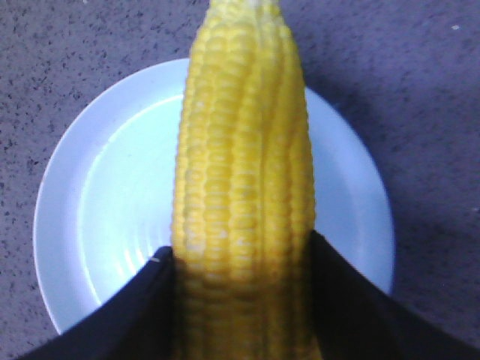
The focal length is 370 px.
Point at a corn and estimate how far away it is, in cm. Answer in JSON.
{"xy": [242, 225], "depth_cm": 10.0}
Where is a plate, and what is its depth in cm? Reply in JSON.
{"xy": [102, 210], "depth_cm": 21.6}
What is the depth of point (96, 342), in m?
0.07
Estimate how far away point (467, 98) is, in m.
0.20
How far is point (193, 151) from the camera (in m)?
0.11
